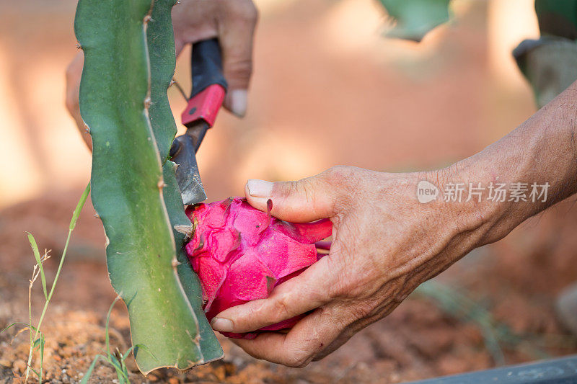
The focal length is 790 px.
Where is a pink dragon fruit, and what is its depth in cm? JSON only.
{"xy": [248, 253], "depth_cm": 52.2}
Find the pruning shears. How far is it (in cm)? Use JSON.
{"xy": [199, 117], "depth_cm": 59.4}
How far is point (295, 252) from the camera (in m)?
0.54
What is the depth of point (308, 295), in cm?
53.1
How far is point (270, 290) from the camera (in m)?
0.53
